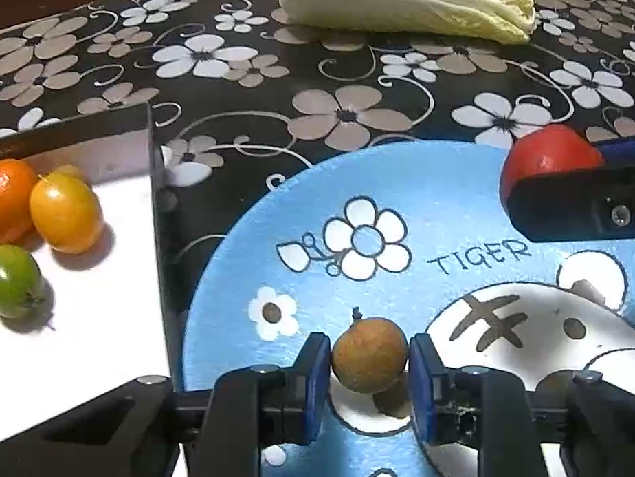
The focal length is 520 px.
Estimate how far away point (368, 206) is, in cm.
23.3
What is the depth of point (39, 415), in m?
0.160
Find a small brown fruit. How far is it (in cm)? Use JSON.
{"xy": [369, 354], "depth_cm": 15.1}
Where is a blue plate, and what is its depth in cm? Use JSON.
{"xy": [403, 233], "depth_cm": 23.4}
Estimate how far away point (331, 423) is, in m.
0.172
